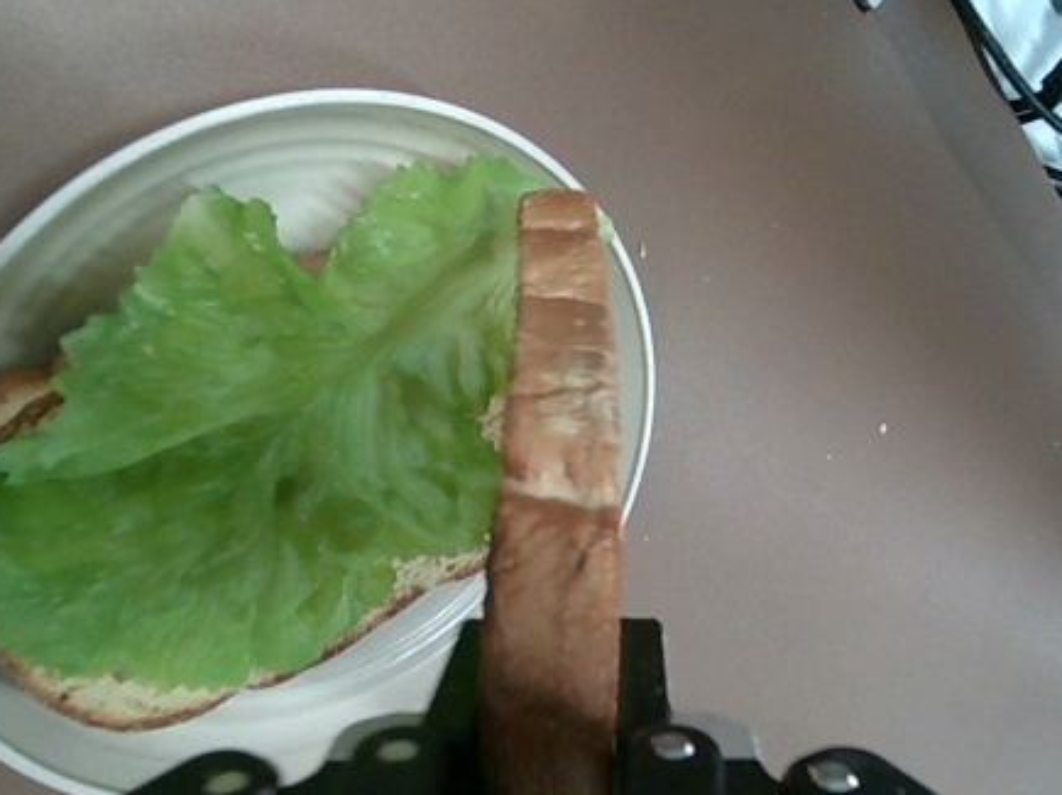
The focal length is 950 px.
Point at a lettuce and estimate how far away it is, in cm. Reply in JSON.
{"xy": [245, 431], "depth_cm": 20.9}
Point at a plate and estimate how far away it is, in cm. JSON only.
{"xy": [294, 145], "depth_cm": 23.0}
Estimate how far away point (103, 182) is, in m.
0.200
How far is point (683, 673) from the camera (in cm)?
40.3
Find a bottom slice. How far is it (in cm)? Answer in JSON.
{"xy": [99, 691], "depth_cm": 22.6}
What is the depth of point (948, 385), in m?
0.464
